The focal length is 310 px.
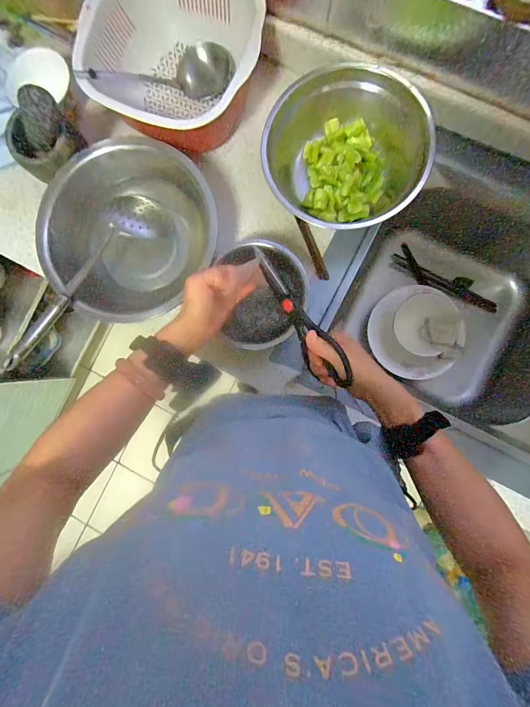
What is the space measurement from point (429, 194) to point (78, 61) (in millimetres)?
615

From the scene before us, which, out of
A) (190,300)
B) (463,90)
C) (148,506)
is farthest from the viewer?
(463,90)

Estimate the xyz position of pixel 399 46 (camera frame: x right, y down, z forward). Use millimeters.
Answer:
(195, -444, 453)

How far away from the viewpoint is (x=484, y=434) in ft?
1.94

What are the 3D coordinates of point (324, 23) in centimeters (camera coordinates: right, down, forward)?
(9.0, -50.0, 47.5)

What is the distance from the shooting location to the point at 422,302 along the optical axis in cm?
63.8

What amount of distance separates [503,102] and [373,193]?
201 millimetres

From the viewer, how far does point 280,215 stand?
54.1 cm

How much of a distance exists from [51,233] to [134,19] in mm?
375

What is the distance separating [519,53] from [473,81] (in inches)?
2.11

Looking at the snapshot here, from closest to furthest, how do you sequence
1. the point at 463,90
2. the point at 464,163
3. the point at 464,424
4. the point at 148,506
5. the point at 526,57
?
the point at 148,506, the point at 526,57, the point at 463,90, the point at 464,163, the point at 464,424

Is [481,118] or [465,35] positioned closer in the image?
[465,35]

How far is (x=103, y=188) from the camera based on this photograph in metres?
0.51

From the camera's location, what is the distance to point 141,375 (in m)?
0.35

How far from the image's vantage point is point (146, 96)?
55.2 centimetres

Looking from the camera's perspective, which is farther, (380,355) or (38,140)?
(380,355)

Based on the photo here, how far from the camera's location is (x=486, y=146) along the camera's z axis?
498 millimetres

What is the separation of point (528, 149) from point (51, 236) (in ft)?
2.47

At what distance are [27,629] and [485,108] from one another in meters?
0.75

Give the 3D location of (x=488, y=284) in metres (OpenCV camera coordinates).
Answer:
(0.495, -0.152, 0.693)

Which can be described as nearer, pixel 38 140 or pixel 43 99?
pixel 43 99

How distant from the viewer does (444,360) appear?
0.64 meters

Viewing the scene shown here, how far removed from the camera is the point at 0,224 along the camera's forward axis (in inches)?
23.29
